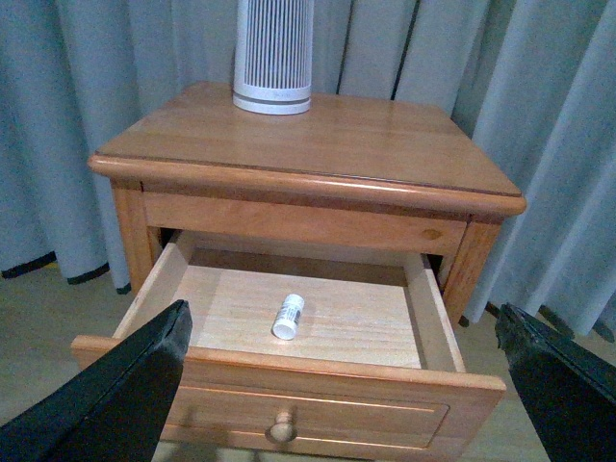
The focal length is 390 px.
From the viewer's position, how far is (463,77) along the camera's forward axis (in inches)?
29.11

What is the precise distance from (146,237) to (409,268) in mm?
368

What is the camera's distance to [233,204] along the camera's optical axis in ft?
1.446

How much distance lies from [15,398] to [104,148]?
0.539 metres

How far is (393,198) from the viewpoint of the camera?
417mm

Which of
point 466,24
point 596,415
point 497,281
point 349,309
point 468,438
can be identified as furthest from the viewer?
point 497,281

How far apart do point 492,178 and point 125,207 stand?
43.3 cm

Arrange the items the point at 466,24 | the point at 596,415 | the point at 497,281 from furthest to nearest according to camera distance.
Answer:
the point at 497,281
the point at 466,24
the point at 596,415

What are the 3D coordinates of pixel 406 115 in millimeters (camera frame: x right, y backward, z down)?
(171, -663, -210)

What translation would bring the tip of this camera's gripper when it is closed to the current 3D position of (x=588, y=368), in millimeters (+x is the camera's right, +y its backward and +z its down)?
(46, 27, 5)

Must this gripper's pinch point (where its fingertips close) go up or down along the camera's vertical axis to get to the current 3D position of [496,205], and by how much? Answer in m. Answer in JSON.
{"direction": "up", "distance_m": 0.055}

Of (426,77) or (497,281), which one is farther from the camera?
(497,281)

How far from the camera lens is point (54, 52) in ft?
2.221

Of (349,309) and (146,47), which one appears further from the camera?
(146,47)

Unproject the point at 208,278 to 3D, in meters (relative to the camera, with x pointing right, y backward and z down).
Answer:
(-0.145, -0.560, 0.061)

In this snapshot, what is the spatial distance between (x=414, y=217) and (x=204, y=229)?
24.9cm

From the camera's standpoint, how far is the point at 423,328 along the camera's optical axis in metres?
0.487

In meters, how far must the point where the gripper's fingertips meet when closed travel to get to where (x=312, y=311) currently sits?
0.430

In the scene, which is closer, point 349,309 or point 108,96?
point 349,309

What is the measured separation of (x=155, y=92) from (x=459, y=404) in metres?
0.713

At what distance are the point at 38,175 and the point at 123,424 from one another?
879 mm

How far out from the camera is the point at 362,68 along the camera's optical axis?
0.709 meters

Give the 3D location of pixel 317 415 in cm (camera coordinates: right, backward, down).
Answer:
(0.9, -35.7, 16.7)

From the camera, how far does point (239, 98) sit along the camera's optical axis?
61.1 centimetres

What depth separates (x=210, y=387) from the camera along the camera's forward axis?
34.1 cm

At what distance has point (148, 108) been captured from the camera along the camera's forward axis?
74.5cm

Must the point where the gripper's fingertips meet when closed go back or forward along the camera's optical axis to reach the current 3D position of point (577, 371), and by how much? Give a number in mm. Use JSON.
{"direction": "back", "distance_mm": 27}
